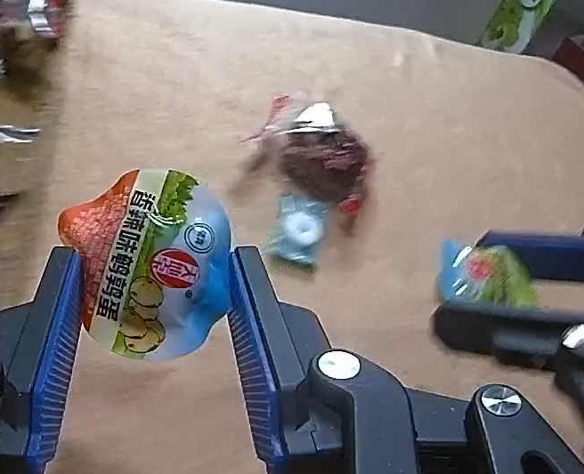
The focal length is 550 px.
Give the depth of point (60, 139) relative to the camera. [centimeters] No need to be exact. Digits only.
25
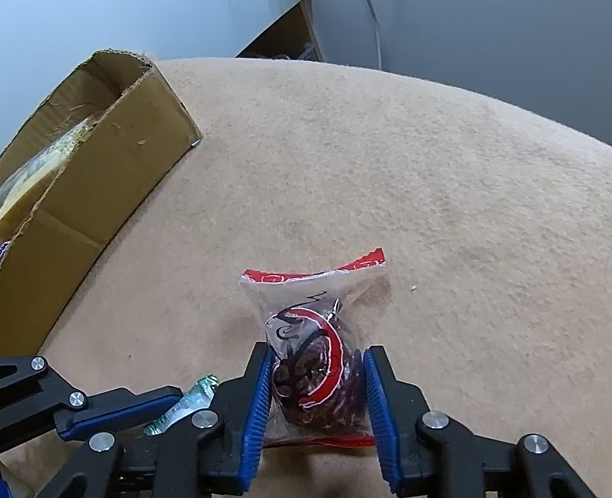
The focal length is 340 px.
Give the depth of point (165, 432) relative to the camera. [centimeters] No need to be exact. Digits only.
7
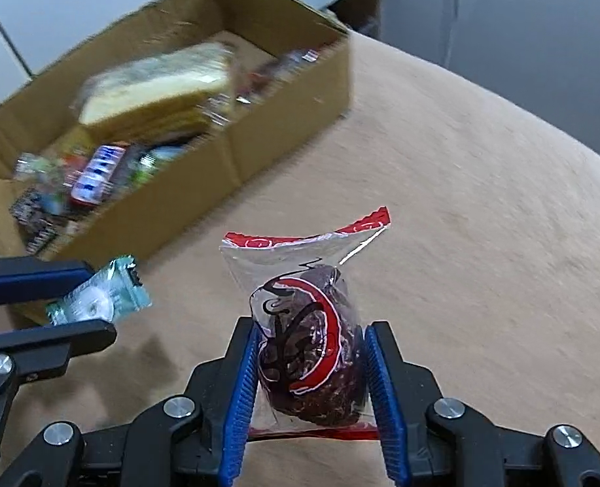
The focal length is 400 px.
Give the depth of point (66, 352) relative to the camera. [centimeters] No need to be exact. Digits only.
12
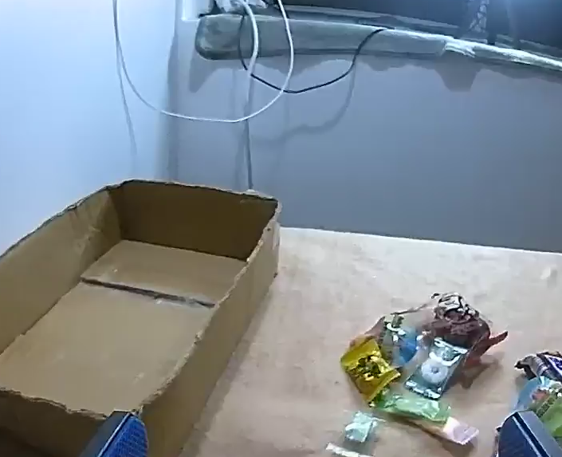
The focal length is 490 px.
Give the depth of point (282, 310) relative to the camera. [centimeters] No need to be exact. Digits only.
37
